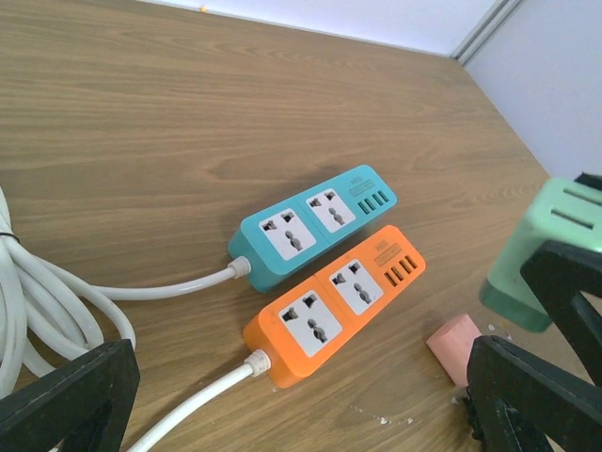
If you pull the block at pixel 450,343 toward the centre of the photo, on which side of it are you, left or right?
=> left
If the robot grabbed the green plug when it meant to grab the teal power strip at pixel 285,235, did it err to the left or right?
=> right
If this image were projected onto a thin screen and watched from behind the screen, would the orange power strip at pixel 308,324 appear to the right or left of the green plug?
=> right
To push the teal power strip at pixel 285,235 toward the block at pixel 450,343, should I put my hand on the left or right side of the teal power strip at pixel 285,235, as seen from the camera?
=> left
